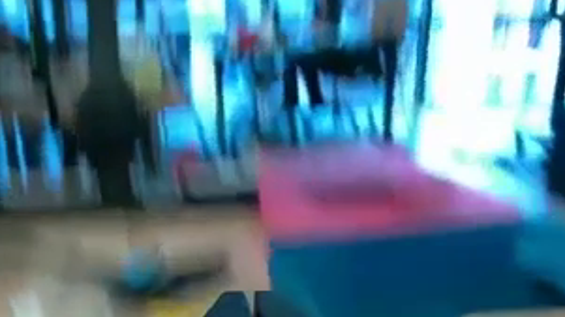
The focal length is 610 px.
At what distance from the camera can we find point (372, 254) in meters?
0.510

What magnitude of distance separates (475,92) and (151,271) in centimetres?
445.5

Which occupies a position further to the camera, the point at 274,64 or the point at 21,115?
the point at 274,64

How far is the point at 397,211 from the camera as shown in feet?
2.586

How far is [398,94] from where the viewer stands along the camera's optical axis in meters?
4.479

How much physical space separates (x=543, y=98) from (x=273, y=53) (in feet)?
6.671

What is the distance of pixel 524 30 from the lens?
4.676 metres

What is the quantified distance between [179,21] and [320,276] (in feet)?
11.525

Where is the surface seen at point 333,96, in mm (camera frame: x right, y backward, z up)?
(325, -4270, 410)

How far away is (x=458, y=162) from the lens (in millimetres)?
4445

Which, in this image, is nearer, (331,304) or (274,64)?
(331,304)

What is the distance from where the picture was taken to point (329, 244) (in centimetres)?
49.7

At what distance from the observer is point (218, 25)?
3.895m

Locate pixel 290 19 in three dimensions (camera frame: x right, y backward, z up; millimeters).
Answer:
(32, -4075, 885)

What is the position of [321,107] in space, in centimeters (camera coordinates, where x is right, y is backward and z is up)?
(25.0, -424.5, 33.4)

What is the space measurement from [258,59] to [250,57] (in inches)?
2.14

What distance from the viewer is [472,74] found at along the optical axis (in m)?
4.709

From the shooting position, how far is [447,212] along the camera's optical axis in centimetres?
71.2

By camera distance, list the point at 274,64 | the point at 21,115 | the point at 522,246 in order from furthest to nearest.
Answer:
the point at 274,64 > the point at 21,115 > the point at 522,246

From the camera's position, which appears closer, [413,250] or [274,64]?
[413,250]

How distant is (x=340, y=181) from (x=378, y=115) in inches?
146.30

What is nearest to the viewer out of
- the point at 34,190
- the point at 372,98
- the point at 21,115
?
the point at 34,190

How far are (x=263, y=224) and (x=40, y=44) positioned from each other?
118.6 centimetres
